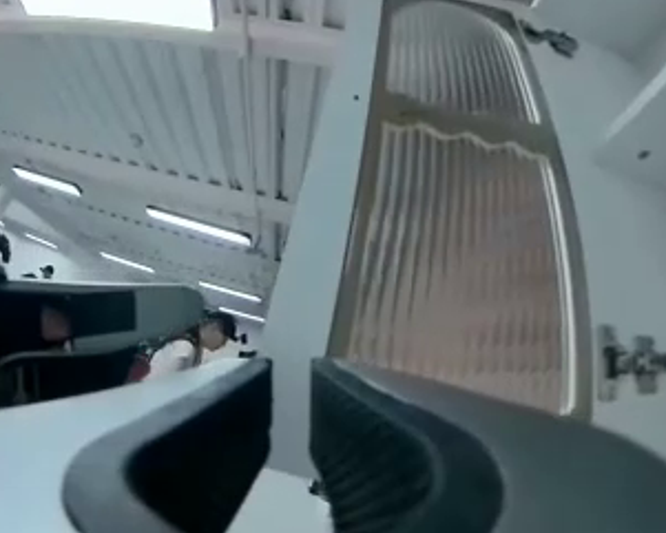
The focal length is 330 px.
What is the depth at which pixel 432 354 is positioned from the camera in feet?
0.775

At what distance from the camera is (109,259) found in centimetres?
479.2

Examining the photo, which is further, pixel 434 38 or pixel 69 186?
pixel 69 186

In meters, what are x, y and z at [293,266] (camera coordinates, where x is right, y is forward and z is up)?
(-0.029, 0.246, 0.000)

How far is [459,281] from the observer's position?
25.6cm

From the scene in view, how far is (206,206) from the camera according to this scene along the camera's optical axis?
10.549 feet

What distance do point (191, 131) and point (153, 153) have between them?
0.712 meters

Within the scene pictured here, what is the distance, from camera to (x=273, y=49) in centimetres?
140.5

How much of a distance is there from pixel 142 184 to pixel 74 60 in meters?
1.537

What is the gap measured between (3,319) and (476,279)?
11.39 inches

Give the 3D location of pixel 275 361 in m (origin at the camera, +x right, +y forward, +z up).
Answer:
(-0.037, 0.224, -0.064)

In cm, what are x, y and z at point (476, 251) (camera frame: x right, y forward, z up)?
(11.6, 26.6, 1.0)

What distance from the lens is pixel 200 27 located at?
1118mm

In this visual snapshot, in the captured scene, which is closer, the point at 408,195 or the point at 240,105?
the point at 408,195

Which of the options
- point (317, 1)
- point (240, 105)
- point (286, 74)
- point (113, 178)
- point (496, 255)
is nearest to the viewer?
point (496, 255)

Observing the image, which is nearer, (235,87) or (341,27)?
(341,27)

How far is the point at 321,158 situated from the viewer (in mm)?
281

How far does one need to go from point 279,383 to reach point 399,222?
0.150m

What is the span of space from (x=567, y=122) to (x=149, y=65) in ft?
7.881

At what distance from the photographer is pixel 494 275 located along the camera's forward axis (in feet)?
0.854

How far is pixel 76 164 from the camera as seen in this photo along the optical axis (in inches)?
118.67

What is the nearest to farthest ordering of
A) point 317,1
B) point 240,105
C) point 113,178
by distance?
point 317,1 < point 240,105 < point 113,178

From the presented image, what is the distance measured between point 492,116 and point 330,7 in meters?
1.510
